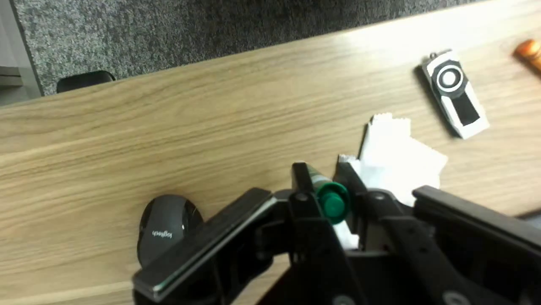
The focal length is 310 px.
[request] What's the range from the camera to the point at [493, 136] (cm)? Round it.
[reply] 30 cm from the camera.
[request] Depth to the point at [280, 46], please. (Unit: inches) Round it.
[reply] Approximately 12 in.
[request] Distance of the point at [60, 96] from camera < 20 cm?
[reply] no
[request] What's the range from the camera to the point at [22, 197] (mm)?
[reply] Roughly 343 mm.
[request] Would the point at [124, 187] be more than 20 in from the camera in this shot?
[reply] no
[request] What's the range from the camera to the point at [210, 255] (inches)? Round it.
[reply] About 4 in from the camera.
